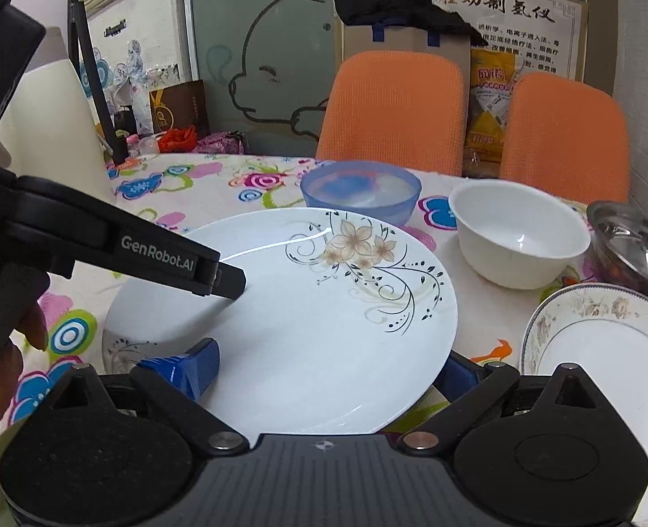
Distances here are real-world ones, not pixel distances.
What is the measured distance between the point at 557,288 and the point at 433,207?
0.495 feet

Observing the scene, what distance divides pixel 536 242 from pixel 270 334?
236 millimetres

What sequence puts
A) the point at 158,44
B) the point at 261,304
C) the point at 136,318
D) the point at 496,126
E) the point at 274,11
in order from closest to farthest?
the point at 136,318 → the point at 261,304 → the point at 496,126 → the point at 274,11 → the point at 158,44

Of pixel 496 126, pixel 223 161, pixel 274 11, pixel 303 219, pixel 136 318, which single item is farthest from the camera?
pixel 274 11

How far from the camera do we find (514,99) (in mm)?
649

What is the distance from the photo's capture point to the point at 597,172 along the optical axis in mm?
601

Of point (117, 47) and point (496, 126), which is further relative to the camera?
point (117, 47)

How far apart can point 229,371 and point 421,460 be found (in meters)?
0.119

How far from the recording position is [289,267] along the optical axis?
19.9 cm

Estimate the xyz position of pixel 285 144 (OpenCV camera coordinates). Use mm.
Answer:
(-186, -570, 1528)

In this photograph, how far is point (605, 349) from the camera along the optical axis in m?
0.160

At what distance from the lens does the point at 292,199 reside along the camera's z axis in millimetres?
352

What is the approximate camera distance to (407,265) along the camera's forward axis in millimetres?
175

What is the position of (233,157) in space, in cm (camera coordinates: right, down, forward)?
(-13.9, -16.1, 48.2)

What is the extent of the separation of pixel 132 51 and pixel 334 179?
6.791 feet

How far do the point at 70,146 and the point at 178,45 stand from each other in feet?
5.124

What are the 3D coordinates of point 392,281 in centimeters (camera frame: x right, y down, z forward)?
(3.7, 1.0, 17.6)

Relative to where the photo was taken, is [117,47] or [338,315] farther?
[117,47]

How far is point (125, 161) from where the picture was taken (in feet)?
1.778

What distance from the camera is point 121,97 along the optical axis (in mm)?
1696

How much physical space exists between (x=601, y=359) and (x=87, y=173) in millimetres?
519

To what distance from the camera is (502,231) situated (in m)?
0.269

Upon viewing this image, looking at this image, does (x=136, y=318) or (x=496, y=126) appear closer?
(x=136, y=318)
